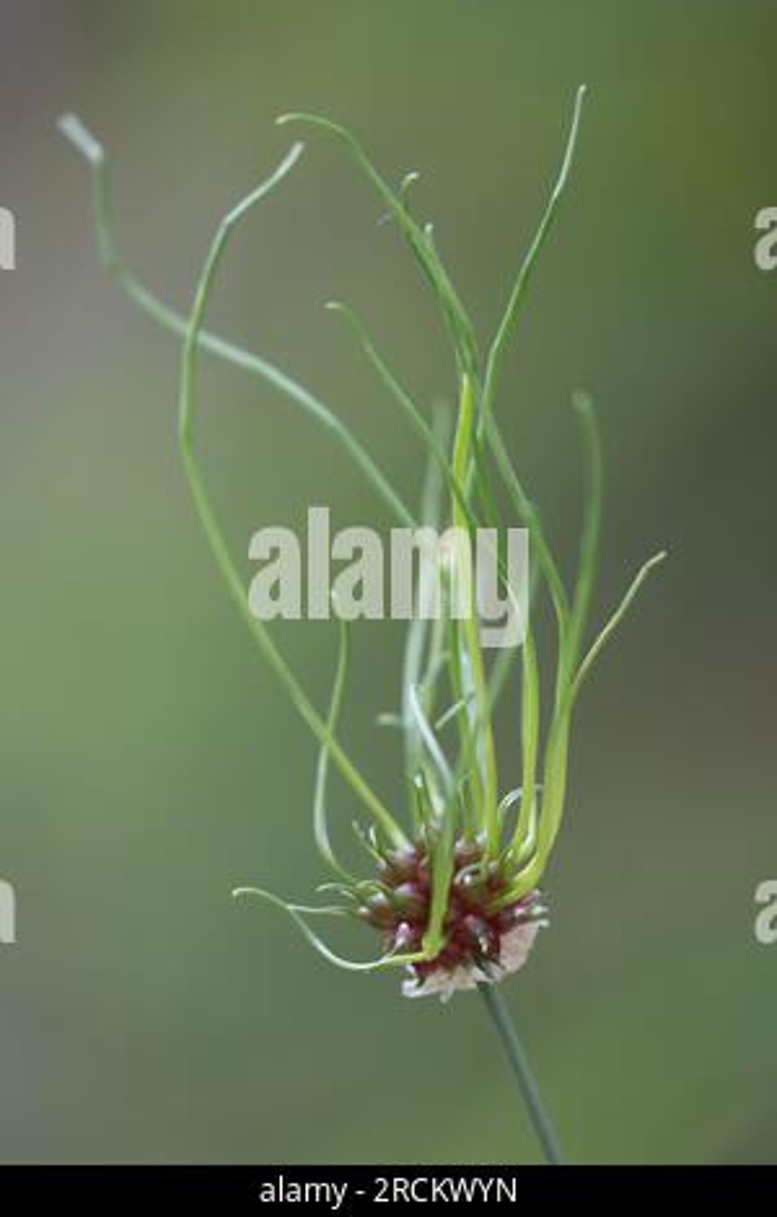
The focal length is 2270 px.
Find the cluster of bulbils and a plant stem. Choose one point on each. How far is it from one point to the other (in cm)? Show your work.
Cluster of bulbils: at (467, 917), depth ≈ 24.8 cm
Plant stem: at (521, 1073), depth ≈ 22.7 cm
Offset in the image plane ≈ 1.4 cm
Depth offset = 24.8 − 22.7 = 2.1 cm
Straight-line distance = √(offset in the image plane² + depth offset²) = √(1.4² + 2.1²) = 2.5 cm
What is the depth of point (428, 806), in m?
0.253
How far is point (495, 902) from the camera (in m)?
0.249
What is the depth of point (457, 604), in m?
0.251
